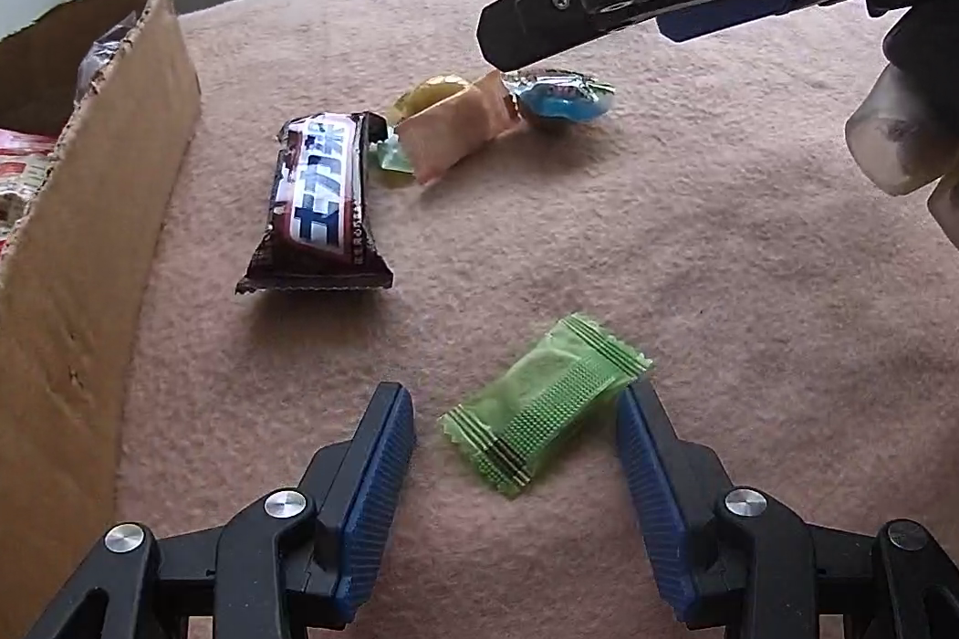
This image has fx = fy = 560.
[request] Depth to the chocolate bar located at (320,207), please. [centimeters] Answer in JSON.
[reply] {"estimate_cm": 14.4}
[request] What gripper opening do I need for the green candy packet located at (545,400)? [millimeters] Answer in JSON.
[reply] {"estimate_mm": 21}
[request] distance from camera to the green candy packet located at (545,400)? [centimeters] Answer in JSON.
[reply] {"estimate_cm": 12.1}
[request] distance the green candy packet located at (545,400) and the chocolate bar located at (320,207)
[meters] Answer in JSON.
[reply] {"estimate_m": 0.077}
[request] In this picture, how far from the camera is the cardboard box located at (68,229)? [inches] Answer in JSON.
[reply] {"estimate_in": 3.9}
